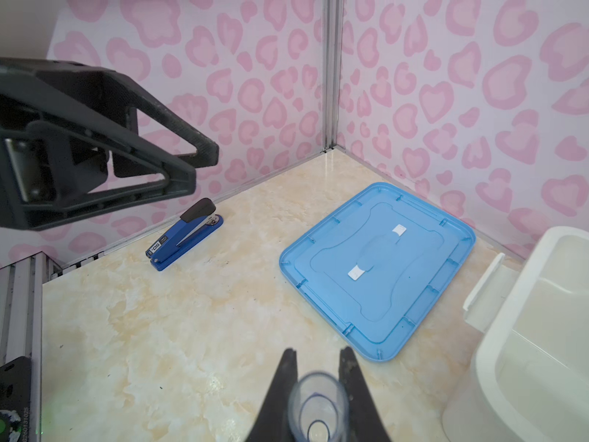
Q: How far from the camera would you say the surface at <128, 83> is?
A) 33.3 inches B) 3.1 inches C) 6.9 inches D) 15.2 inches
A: C
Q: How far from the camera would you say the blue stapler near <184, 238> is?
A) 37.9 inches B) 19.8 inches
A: B
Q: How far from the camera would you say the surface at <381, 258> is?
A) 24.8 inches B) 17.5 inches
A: B
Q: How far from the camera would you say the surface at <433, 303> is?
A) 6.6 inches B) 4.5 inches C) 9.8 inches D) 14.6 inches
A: D
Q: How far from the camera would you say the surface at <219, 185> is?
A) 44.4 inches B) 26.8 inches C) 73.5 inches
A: B
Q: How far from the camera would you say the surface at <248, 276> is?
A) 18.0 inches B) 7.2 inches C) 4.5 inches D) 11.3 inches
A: A
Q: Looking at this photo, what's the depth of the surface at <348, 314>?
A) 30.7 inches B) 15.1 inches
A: B
